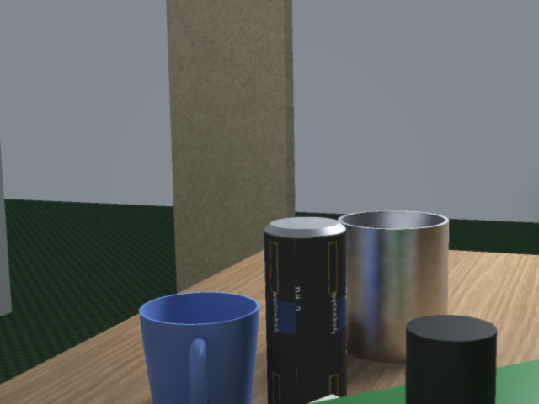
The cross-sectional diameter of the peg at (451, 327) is 3.9 cm.
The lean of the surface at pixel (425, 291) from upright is 0°.
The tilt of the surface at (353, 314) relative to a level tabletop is 90°.
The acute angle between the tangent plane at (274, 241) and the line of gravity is 0°.
